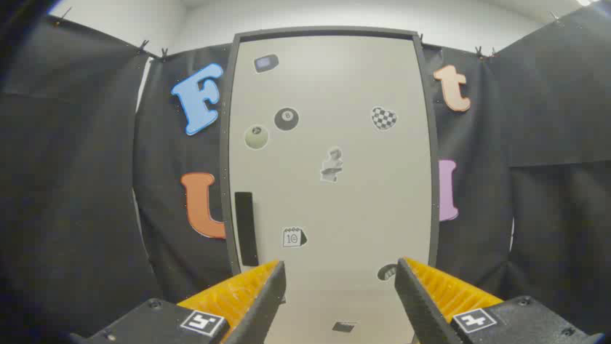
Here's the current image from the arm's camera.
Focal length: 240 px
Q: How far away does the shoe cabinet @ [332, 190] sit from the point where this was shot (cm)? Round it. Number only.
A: 39
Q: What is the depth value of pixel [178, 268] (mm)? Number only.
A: 874
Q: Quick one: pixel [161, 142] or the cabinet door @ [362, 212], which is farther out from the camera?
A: pixel [161, 142]
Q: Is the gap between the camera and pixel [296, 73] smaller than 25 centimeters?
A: no
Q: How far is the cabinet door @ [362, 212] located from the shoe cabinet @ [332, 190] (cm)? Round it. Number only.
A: 7
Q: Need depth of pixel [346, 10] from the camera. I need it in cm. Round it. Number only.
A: 137
